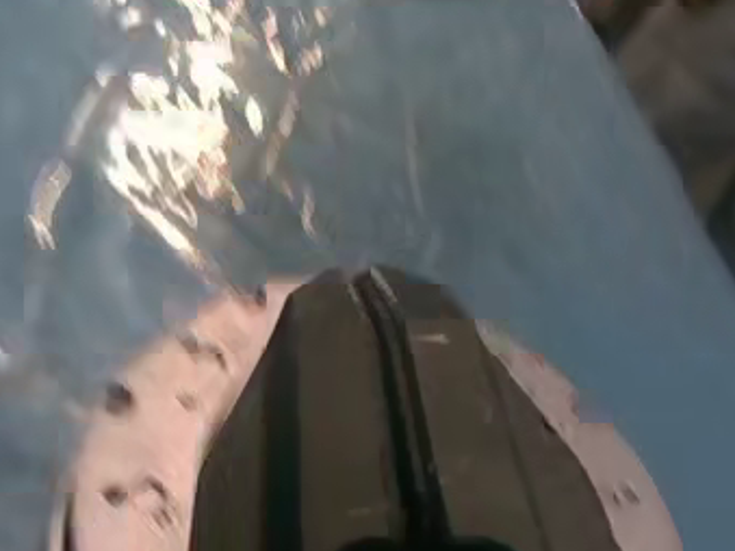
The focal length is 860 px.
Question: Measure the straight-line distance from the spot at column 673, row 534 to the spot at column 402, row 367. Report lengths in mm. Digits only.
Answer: 87

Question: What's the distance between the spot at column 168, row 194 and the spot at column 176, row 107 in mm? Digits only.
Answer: 45

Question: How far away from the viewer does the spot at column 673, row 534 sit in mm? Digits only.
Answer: 141

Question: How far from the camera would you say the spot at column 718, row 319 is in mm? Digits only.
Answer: 289

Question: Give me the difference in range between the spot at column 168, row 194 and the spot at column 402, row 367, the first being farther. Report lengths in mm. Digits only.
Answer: 163

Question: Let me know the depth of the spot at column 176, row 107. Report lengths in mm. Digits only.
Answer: 269

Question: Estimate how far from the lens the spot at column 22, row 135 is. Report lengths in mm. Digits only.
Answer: 233

